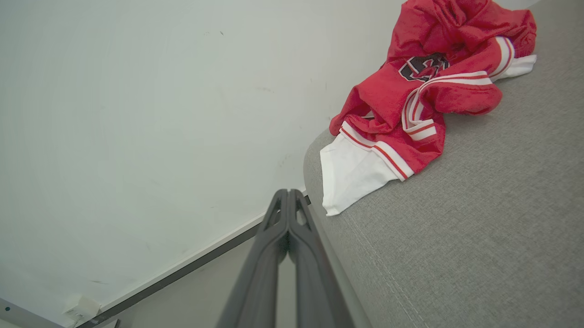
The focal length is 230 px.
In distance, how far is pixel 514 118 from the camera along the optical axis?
224mm

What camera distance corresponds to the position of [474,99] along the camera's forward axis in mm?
225

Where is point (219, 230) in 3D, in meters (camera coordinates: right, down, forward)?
(-0.271, 0.248, 0.809)

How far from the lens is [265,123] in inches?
26.86

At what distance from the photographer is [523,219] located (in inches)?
6.37

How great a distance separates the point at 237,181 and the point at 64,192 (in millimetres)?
510

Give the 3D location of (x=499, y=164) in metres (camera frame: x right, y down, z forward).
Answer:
(0.192, 0.000, 0.201)

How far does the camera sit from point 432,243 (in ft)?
0.635

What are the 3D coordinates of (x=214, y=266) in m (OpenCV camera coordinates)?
(-0.299, 0.393, 0.824)

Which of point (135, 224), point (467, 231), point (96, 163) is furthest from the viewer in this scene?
point (135, 224)

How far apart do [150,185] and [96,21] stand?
0.430 meters

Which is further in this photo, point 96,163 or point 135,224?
point 135,224

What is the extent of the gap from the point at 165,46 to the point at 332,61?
1.407 feet

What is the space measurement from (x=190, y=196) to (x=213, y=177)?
10.4cm

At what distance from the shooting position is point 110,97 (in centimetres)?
57.0

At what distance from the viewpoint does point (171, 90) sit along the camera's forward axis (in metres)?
0.594

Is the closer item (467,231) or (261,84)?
(467,231)

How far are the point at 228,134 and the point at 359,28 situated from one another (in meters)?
0.468

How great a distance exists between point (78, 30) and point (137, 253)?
2.271 ft

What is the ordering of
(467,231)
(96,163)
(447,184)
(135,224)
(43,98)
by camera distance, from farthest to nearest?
(135,224), (96,163), (43,98), (447,184), (467,231)

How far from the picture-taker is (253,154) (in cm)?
71.5

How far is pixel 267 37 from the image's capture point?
59.4 centimetres

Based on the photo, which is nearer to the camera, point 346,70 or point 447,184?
point 447,184
